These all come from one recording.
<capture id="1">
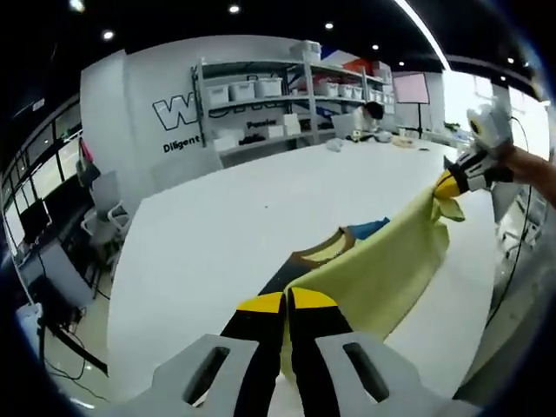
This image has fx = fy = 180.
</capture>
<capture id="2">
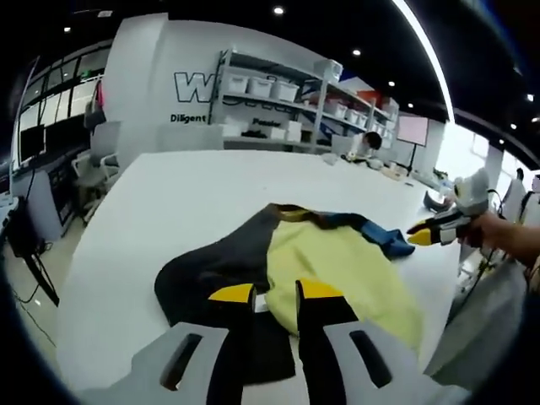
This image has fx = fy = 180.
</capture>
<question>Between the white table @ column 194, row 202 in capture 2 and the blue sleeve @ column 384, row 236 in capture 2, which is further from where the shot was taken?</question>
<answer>the white table</answer>
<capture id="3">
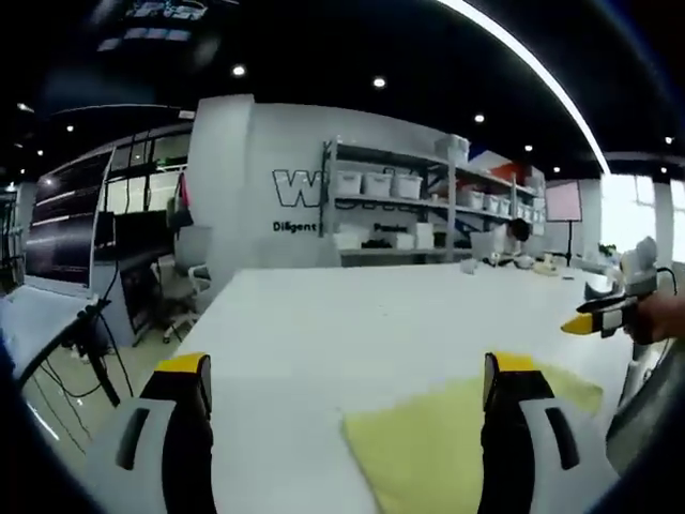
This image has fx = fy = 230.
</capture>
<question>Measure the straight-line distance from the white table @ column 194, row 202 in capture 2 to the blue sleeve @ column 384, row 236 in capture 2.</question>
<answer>around 442mm</answer>
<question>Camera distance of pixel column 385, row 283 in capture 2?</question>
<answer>around 224mm</answer>
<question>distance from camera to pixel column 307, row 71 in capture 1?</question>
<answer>around 2139mm</answer>
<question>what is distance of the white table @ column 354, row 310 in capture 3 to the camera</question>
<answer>around 597mm</answer>
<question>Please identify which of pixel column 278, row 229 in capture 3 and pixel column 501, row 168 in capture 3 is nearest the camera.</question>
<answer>pixel column 278, row 229 in capture 3</answer>
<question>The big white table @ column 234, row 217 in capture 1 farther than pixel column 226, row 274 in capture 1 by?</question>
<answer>around 186mm</answer>
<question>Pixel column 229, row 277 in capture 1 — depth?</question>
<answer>around 307mm</answer>
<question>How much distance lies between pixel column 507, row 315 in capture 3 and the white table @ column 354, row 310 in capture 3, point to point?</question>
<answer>around 453mm</answer>
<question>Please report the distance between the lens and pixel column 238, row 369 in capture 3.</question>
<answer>around 306mm</answer>
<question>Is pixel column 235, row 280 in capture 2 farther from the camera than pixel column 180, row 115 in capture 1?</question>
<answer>no</answer>
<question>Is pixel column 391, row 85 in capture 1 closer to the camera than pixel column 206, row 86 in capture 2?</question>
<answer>no</answer>
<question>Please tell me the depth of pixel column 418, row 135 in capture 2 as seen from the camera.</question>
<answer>around 1541mm</answer>
